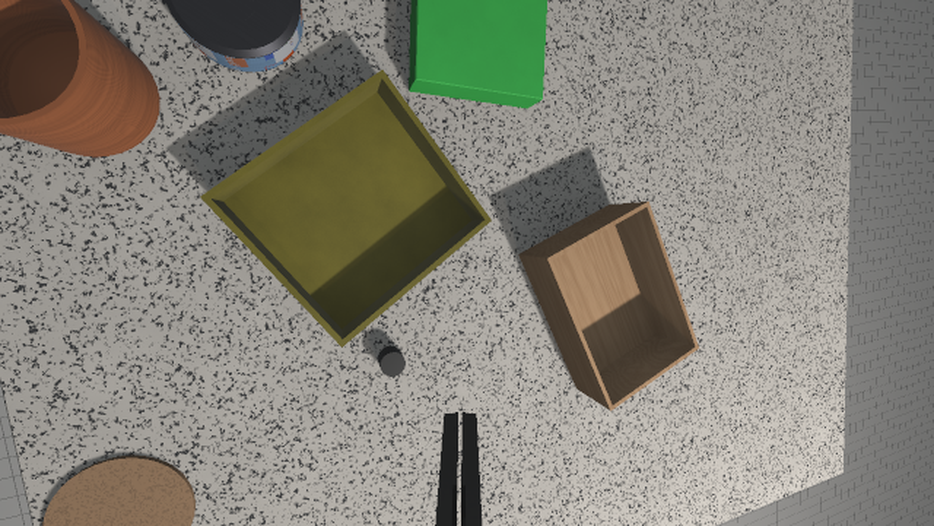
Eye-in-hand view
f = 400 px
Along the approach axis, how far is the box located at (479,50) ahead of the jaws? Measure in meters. 0.266 meters.
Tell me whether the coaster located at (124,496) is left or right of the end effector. Left.
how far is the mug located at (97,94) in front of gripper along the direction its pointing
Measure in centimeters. 13.9 centimeters.
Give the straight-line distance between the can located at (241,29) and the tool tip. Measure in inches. 12.1 inches.
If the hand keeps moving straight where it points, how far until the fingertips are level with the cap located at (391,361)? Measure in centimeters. 21.5 centimeters.
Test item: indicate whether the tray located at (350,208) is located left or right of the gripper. Left.
